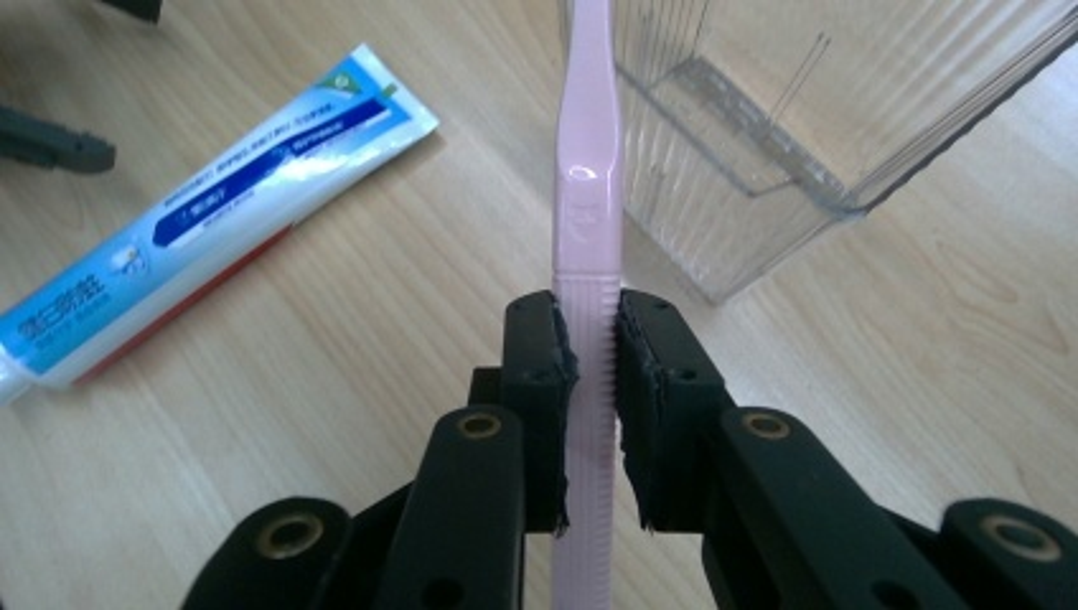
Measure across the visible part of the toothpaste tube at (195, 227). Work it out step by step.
Actual size ≈ 3.8 cm
Opposite edges: (170, 193), (228, 273)
Size in pixels = √((228 − 170)² + (273 − 193)²) = 99 px
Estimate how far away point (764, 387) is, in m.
0.219
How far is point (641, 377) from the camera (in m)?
0.082
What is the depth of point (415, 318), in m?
0.235
